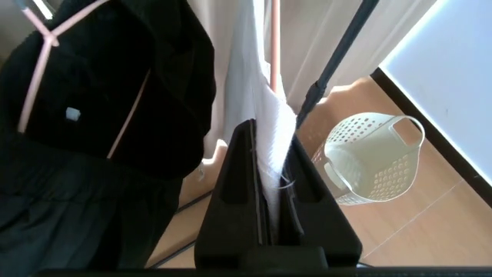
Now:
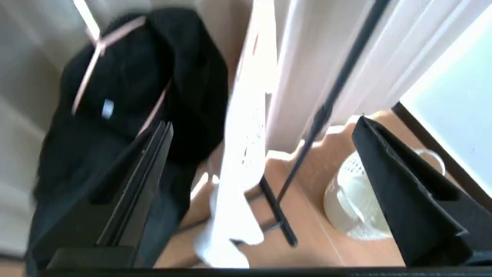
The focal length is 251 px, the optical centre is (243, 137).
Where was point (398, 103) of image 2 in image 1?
[377, 69]
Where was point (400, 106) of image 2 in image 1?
[379, 71]
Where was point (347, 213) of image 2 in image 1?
[334, 183]
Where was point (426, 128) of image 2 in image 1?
[404, 93]
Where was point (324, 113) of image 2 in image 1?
[318, 91]
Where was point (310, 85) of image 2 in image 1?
[295, 57]
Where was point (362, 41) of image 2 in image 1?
[368, 10]
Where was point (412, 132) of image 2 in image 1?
[390, 97]
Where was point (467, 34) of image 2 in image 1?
out of view
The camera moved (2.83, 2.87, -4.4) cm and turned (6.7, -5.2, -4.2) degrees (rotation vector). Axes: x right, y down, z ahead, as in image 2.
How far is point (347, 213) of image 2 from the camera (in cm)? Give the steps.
Same point in image 1: (334, 183)
Lens distortion: small
Without the rotation = (334, 183) rotated by (-6.7, 5.2, 4.2) degrees = (359, 225)
Disparity in x = 359 - 347 = 12 px
Pixels from centre = 359 - 243 = 116 px
Depth = (focal length · move right - pixels from centre · move ahead) / disparity = (251 · 2.83 - 116 · (-4.4)) / 12 = (710.33 - (-510.4)) / 12 = 1220.73 / 12 = 101.7 cm
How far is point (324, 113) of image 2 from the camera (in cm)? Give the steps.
Same point in image 1: (318, 91)
Lens distortion: small
Without the rotation = (318, 91) rotated by (-6.7, 5.2, 4.2) degrees = (345, 126)
Disparity in x = 345 - 324 = 21 px
Pixels from centre = 345 - 243 = 102 px
Depth = (focal length · move right - pixels from centre · move ahead) / disparity = (251 · 2.83 - 102 · (-4.4)) / 21 = (710.33 - (-448.8)) / 21 = 1159.13 / 21 = 55.2 cm
